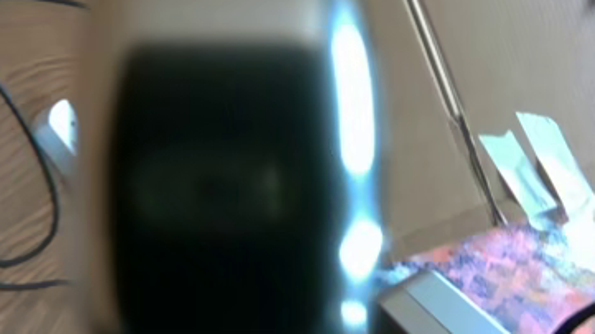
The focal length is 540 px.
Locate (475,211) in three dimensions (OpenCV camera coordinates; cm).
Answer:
(31.8, 8.1, 102.6)

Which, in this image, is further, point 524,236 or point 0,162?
point 524,236

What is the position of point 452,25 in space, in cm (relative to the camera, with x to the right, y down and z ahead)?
(25.2, -23.5, 92.8)

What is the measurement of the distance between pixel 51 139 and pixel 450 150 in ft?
2.350

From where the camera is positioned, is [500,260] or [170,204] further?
[500,260]

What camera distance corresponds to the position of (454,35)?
932mm

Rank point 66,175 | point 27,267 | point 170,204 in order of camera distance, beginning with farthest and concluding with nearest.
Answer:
point 66,175 → point 27,267 → point 170,204

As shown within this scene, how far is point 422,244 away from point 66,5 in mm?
745

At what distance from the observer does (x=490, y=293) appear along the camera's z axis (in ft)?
3.545

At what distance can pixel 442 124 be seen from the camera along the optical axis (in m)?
0.977

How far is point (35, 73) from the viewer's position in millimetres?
520

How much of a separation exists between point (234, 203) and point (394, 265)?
1.031 m

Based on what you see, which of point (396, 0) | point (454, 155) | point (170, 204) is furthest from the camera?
point (454, 155)

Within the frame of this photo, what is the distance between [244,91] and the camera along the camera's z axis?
0.204 ft

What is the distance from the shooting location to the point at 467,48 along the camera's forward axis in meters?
0.940

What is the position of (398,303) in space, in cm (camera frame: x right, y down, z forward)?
(2.9, 4.1, 16.6)

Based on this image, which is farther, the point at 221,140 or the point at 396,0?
the point at 396,0

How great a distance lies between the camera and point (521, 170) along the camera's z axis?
100.5cm

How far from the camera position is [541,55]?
946mm

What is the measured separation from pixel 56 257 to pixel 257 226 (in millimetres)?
432

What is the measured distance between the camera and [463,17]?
92.4 cm

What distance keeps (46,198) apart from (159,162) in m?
0.450
